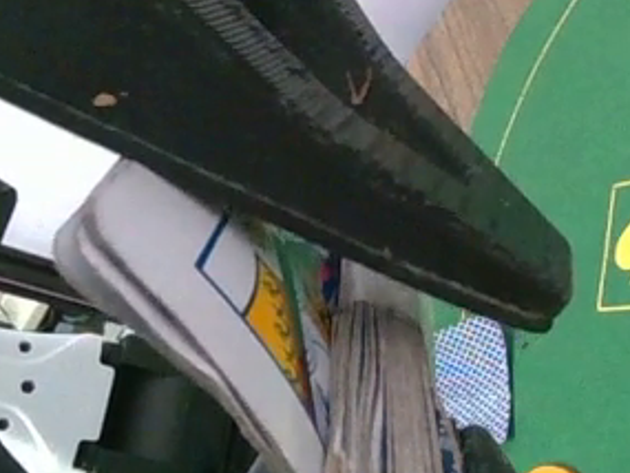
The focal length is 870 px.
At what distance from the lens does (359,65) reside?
3.92 inches

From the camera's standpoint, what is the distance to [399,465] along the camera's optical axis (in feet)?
0.254

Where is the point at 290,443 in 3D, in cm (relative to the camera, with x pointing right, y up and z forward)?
(-0.2, -1.8, 7.7)

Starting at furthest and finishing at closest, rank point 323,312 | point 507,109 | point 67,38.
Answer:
point 507,109
point 323,312
point 67,38

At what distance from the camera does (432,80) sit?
1.797 feet

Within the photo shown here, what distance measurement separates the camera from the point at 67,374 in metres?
0.407

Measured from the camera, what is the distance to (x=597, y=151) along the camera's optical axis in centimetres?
38.1

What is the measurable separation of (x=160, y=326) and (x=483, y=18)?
47.6 cm

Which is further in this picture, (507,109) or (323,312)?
(507,109)

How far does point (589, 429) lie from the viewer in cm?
33.9

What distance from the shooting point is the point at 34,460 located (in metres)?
0.395

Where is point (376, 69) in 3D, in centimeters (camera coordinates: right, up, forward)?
(0.7, 1.9, 9.9)

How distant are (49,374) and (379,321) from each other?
0.340m

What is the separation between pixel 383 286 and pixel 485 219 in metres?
0.016

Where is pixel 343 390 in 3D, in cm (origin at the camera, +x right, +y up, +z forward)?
(0.3, -1.4, 8.3)

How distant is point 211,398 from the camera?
0.437 metres

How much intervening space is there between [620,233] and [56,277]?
1.699ft

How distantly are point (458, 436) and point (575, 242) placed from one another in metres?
0.306

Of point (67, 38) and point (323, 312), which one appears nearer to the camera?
point (67, 38)

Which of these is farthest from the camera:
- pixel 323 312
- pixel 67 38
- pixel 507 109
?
pixel 507 109

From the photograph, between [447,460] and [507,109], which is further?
[507,109]

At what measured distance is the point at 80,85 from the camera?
2.82 inches

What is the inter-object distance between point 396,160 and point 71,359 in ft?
1.164
